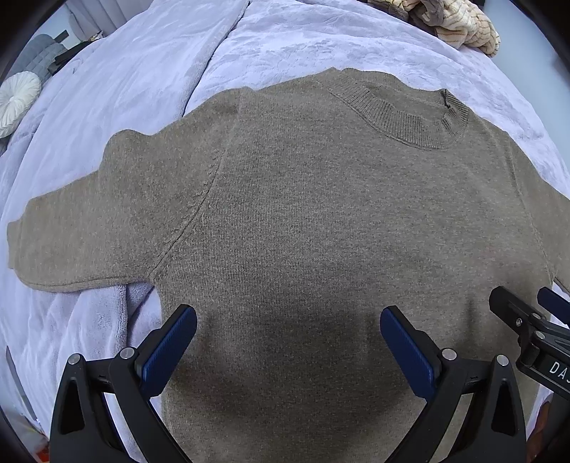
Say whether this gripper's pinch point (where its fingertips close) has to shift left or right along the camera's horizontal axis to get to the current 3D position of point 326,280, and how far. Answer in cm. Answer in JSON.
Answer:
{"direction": "right", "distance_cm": 2.6}

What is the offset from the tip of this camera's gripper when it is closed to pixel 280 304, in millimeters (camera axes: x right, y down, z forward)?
(-4, 4, 8)

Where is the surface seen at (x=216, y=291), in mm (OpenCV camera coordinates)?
(-47, 31, 139)

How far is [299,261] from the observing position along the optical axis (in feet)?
0.468

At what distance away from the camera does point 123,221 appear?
15.1 centimetres

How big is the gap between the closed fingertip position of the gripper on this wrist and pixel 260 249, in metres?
0.038

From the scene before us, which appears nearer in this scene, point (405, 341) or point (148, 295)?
point (405, 341)

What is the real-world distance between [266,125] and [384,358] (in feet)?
0.651

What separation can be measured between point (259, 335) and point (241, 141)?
0.142 m

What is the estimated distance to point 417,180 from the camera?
154 mm

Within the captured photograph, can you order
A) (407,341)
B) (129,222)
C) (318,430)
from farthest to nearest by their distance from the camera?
(129,222) > (318,430) > (407,341)

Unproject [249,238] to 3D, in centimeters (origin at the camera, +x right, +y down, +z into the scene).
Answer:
(-2.5, -0.4, 14.3)

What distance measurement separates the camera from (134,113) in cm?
18.7

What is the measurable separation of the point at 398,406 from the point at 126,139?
334 mm

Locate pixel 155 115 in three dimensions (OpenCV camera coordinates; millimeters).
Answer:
(-148, -146, 184)

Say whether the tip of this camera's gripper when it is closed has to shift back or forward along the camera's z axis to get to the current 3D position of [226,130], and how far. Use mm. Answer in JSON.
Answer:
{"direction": "forward", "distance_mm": 32}

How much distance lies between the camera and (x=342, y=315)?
13.7 centimetres

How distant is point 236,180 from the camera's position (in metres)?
0.150

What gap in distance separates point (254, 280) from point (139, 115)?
0.242 meters

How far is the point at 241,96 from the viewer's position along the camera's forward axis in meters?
0.165

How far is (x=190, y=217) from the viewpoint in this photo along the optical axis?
145mm

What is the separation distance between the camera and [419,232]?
145 millimetres

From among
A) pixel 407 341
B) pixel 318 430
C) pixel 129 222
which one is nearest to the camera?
pixel 407 341

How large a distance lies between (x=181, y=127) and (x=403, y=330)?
23.3 centimetres

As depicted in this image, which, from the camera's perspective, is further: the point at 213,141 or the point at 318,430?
the point at 213,141

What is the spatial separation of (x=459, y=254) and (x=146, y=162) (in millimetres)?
277
